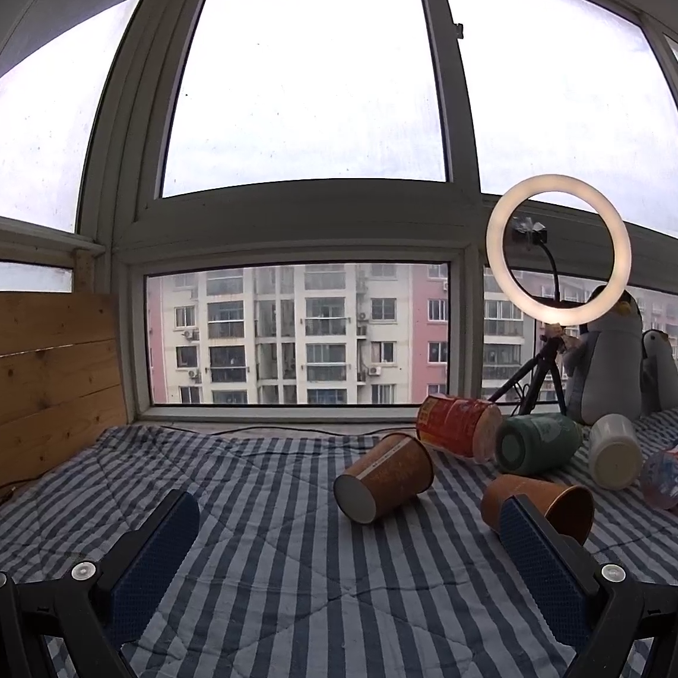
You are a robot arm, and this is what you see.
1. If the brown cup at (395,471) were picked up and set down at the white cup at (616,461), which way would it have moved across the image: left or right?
right
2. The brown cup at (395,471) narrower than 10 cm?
yes
